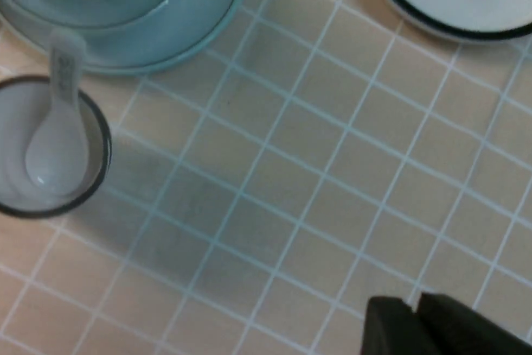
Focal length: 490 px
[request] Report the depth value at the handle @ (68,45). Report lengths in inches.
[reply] 8.6 in
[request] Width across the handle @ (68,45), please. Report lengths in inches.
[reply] 0.6 in
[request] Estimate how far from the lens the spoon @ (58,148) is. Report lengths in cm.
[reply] 29.4 cm
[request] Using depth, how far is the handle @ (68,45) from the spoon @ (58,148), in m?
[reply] 0.089 m
